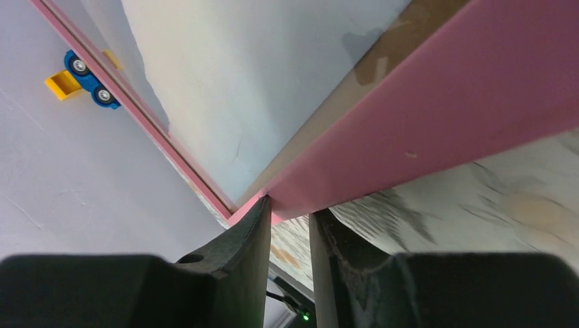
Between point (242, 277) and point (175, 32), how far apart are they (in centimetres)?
12.6

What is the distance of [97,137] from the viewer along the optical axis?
1.627 feet

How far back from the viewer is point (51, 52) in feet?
1.486

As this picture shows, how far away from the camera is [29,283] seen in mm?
32

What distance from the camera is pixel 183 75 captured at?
16.7 centimetres

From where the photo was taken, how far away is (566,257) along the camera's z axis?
70 mm

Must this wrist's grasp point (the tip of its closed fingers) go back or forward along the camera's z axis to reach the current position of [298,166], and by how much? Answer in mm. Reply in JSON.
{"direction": "back", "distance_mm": 30}

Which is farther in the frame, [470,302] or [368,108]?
[368,108]

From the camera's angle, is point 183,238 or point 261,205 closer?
point 261,205

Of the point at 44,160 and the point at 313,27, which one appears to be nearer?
the point at 313,27

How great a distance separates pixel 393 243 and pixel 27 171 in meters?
0.559

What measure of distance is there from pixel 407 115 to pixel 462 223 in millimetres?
42

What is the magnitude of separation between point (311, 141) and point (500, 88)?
7.2 centimetres

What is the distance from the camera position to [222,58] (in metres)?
0.126

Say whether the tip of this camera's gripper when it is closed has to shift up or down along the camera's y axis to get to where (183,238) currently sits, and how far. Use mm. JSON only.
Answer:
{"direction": "down", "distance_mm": 125}

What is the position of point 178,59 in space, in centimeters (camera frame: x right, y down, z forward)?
(-6.1, -5.8, 15.7)

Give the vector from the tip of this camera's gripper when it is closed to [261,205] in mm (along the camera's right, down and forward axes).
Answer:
(-13, -2, -22)

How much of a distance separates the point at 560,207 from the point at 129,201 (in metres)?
0.589

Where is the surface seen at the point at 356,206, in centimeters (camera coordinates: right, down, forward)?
(2.8, 1.7, 12.9)

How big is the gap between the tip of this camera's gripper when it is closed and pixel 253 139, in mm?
39

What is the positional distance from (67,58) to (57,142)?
0.452ft

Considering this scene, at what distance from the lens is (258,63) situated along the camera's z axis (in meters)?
0.111

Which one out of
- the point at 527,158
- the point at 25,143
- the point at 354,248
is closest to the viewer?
the point at 527,158

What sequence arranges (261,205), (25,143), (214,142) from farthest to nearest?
(25,143)
(214,142)
(261,205)

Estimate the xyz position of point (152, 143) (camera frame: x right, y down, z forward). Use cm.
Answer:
(-25.7, -4.5, 54.1)

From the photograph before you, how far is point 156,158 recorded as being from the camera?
1.798ft

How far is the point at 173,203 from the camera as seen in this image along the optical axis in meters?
0.574
